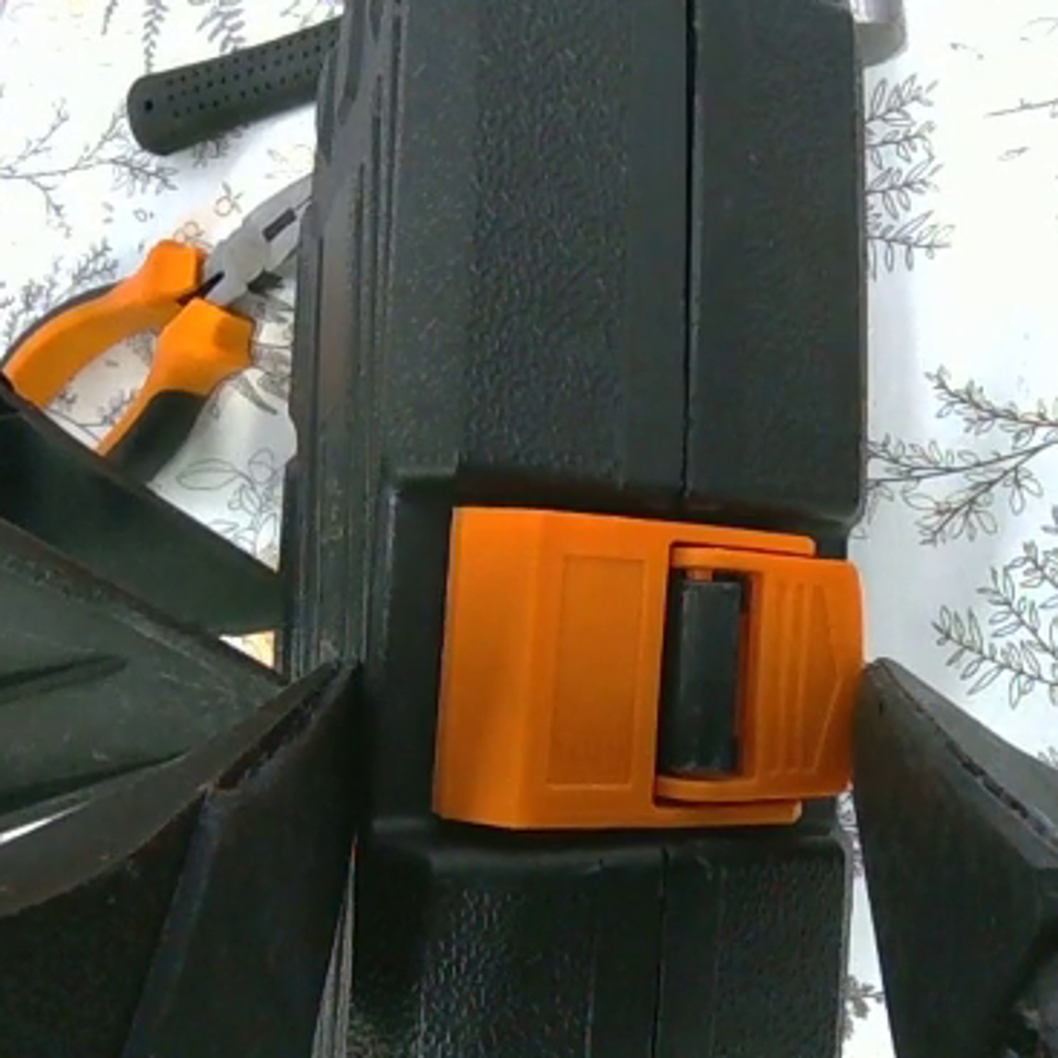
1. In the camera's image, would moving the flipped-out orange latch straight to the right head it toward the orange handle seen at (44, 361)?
No.
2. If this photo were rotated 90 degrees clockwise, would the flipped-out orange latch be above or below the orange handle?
Below.
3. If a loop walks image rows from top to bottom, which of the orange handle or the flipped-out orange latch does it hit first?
The orange handle.
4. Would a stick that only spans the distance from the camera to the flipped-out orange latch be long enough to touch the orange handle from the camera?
No.
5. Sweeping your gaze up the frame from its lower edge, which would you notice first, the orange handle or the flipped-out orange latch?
The flipped-out orange latch.
